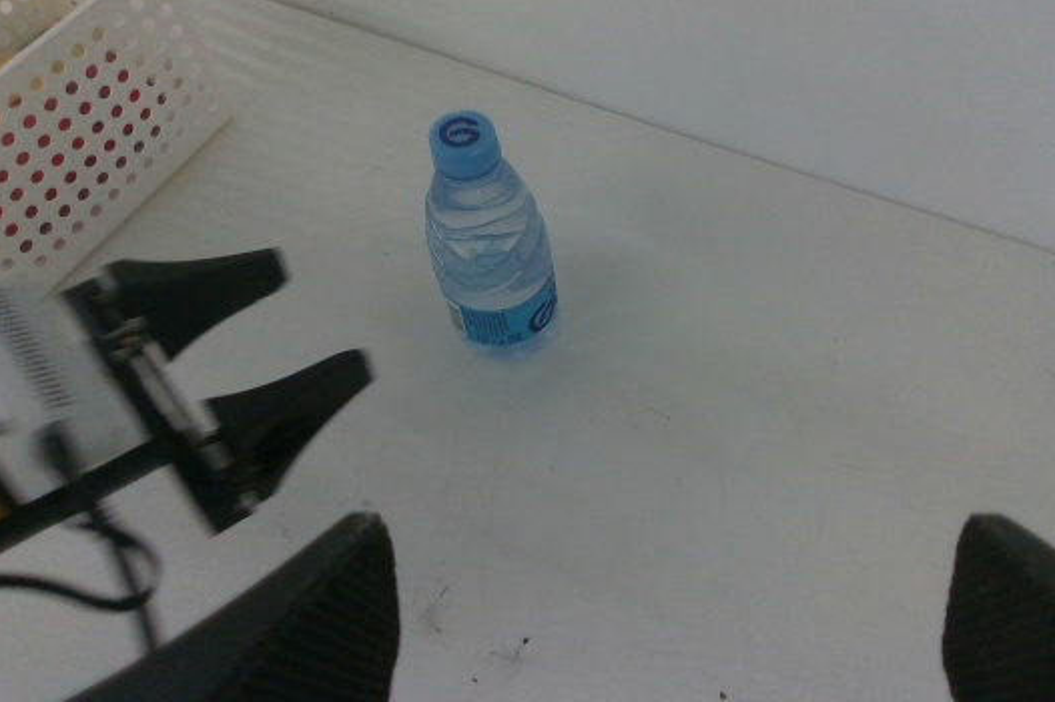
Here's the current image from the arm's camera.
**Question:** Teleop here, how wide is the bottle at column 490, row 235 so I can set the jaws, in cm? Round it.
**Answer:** Around 6 centimetres

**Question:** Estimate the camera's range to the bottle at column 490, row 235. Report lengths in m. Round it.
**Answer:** Around 0.46 metres

